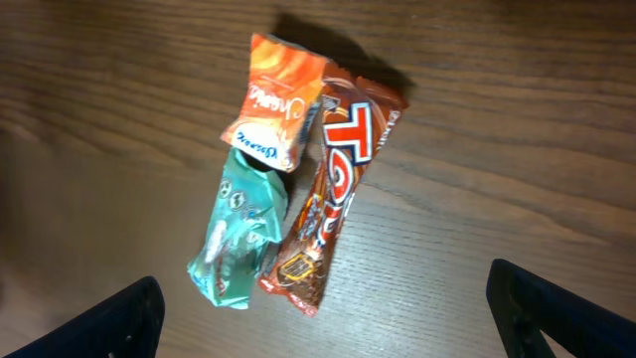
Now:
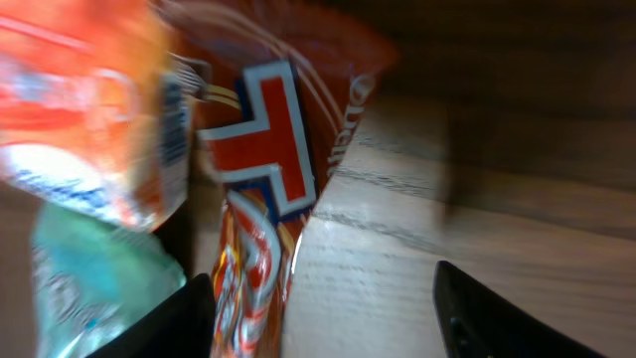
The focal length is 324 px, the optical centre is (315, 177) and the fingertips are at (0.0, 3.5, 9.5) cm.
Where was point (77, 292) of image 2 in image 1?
[244, 199]
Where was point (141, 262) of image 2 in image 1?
[276, 190]
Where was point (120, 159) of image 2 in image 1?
[290, 134]
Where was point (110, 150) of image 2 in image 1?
[287, 130]
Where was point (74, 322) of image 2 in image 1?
[242, 212]
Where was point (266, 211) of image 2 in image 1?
[350, 159]
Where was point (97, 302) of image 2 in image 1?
[254, 206]
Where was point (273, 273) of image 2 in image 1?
[347, 190]
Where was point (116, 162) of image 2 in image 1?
[288, 135]
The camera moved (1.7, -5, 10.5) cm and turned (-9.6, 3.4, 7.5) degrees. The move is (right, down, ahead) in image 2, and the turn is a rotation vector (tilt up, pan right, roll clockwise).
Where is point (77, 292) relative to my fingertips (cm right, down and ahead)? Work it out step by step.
In image 1: (244, 199)
Lens distortion: small
Corrected for the turn = (244, 199) rotated by (9.6, -3.4, -7.5) degrees = (224, 155)
Shift in x = 224 − 77 = 147 px
Pixels from centre = 224 − 315 = -91 px
Depth = (focal length × move right − pixels from centre × move ahead) / shift = (324 × 1.7 − (-91) × 10.5) / 147 = (550.8 − (-955.5)) / 147 = 1506.3 / 147 = 10.2 cm
Right of the camera = (x − centre x) × depth / focal length = (77 − 315) × 10.2 / 324 = -7.5 cm
Down from the camera = (y − centre y) × depth / focal length = (292 − 177) × 10.2 / 324 = 3.6 cm
From the fingertips = (right, down, depth) − fingertips = (-7.5, 3.6, 10.2) − (0.0, 3.5, 9.5) = (-7.5, 0.1, 0.7) cm
Would the fingertips close on that exact spot? no
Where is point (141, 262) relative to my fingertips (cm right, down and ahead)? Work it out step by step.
In image 1: (276, 190)
Lens distortion: small
Corrected for the turn = (276, 190) rotated by (9.6, -3.4, -7.5) degrees = (255, 142)
Shift in y = 142 − 262 = -120 px
Pixels from centre = 142 − 177 = -35 px
Depth = (focal length × move down − pixels from centre × move ahead) / shift = (324 × (-5) − (-35) × 10.5) / (-120) = (-1620 − (-367.5)) / (-120) = -1252.5 / (-120) = 10.4 cm
Right of the camera = (x − centre x) × depth / focal length = (141 − 315) × 10.4 / 324 = -5.6 cm
Down from the camera = (y − centre y) × depth / focal length = (262 − 177) × 10.4 / 324 = 2.7 cm
From the fingertips = (right, down, depth) − fingertips = (-5.6, 2.7, 10.4) − (0.0, 3.5, 9.5) = (-5.6, -0.8, 0.9) cm
Would the fingertips close on that exact spot? no
